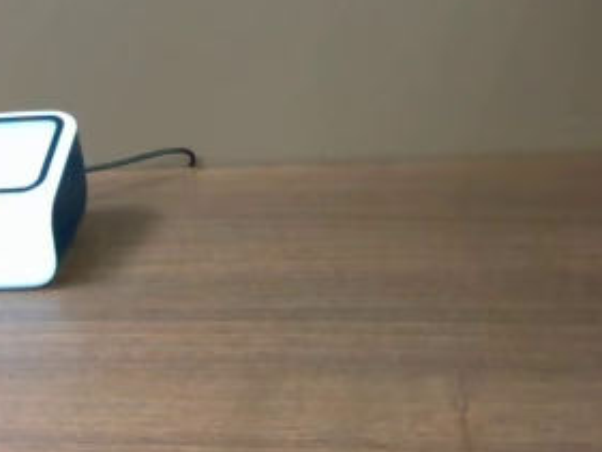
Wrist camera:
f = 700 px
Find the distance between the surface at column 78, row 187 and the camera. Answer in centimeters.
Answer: 51.0
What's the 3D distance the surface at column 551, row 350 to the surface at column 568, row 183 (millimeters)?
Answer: 218
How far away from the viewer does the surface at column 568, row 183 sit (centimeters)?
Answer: 56.7
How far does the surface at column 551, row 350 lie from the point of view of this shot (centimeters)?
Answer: 39.1
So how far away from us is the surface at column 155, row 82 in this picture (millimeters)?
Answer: 596
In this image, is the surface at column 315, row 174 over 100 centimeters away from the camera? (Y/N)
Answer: N
